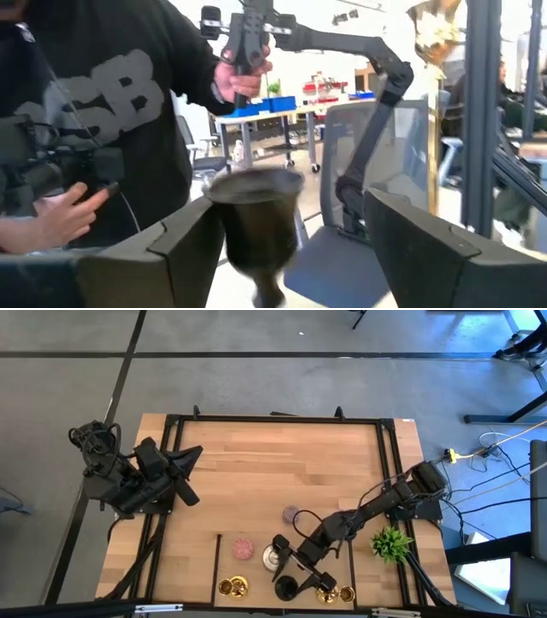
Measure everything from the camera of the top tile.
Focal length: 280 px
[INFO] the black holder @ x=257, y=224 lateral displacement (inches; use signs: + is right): -0.6
